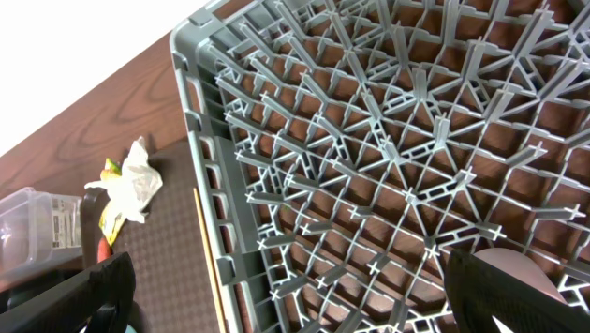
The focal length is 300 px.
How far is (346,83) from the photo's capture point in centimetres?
40.0

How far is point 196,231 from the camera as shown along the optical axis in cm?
47.3

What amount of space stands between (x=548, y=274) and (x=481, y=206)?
82 mm

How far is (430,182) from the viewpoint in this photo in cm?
34.2

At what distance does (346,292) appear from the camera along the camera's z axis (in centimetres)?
36.4

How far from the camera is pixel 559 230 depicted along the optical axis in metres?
0.29

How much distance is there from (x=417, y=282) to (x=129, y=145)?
0.53 m

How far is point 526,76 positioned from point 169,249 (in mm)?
528

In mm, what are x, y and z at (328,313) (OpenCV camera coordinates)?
(7, 30, 63)

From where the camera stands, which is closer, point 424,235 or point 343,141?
point 424,235

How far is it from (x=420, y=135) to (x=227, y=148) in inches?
10.04

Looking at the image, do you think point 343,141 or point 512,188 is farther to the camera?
point 343,141

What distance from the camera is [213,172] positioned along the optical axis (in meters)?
0.40

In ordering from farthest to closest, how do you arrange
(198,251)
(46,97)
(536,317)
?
(46,97)
(198,251)
(536,317)

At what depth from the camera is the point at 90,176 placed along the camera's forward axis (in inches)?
23.65

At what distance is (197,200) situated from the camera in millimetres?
478

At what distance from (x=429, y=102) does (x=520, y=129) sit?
94 millimetres

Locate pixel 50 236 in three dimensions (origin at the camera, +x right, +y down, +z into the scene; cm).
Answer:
(-41.7, 12.0, 51.0)

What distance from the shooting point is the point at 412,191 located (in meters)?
0.34

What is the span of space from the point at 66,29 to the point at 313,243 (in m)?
0.53

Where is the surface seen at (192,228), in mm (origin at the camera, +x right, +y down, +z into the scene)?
(-162, 97, 477)

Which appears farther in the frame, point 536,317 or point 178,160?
point 178,160

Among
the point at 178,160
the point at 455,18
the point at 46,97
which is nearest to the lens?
the point at 455,18
